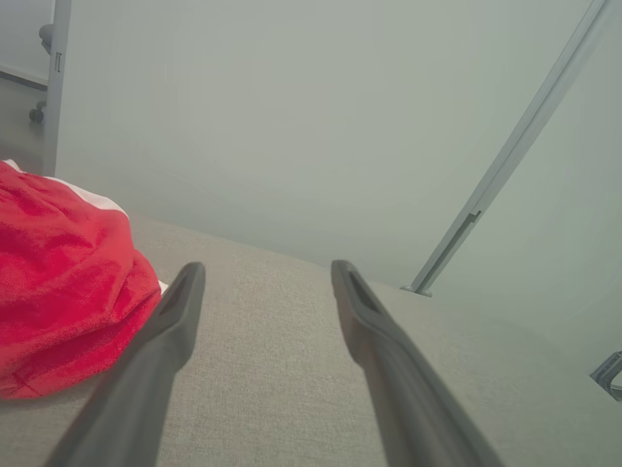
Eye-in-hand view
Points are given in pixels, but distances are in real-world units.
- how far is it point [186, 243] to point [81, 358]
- 238 millimeters or so.
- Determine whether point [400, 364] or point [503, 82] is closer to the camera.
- Pretty sure it's point [400, 364].
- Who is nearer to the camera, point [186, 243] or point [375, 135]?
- Point [186, 243] is in front.
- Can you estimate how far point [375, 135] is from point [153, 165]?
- Roughly 492 millimeters.
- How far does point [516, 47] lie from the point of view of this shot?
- Depth: 692 millimeters.
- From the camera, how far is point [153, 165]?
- The depth is 667 millimeters.
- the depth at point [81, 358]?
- Approximately 175 millimeters.
